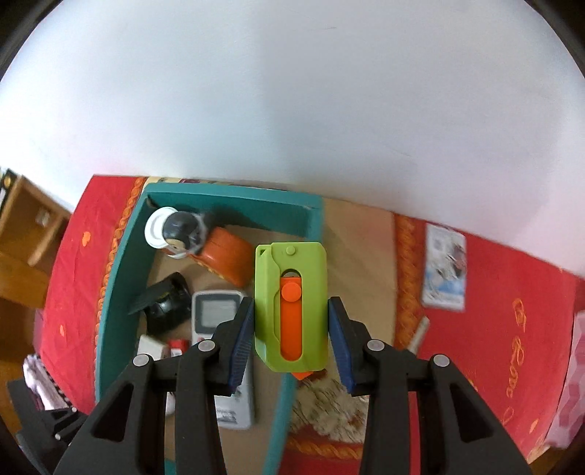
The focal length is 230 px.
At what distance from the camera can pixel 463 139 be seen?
0.112 meters

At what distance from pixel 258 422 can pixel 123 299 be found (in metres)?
0.185

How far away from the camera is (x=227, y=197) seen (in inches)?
7.50

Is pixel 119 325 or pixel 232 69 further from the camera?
pixel 119 325

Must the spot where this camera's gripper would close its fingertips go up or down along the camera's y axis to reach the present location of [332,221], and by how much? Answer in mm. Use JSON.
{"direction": "up", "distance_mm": 60}

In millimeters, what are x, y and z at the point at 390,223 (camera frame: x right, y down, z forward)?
(103, -22, 221)

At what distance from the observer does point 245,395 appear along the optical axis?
0.161 meters

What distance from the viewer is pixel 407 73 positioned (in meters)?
0.087

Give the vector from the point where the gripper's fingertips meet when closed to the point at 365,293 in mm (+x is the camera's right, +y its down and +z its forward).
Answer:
(67, 8, 69)

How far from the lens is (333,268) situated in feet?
0.683

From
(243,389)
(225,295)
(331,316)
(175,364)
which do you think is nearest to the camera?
(175,364)

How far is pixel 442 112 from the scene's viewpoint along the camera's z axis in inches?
4.02

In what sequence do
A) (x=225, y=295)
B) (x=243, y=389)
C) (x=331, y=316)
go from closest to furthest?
(x=331, y=316) → (x=243, y=389) → (x=225, y=295)

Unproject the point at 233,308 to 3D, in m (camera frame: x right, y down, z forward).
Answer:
(-0.054, 0.058, 0.197)

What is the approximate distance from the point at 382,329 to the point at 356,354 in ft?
0.442

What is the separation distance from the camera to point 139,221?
0.199m

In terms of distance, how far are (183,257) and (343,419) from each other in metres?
0.227

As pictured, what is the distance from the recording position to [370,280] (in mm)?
202

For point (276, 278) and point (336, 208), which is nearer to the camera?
point (276, 278)

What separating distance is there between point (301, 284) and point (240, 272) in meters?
0.090

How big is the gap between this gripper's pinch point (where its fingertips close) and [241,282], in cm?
8.1

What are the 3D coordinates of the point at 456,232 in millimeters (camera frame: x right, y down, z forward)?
(188, -15, 209)

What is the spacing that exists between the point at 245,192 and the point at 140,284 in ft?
0.533

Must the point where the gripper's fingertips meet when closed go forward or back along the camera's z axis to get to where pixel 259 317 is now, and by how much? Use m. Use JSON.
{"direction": "back", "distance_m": 0.021}

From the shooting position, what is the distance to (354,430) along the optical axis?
151 mm

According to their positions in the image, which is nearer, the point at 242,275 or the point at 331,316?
the point at 331,316

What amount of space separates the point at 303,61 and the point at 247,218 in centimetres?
14.9
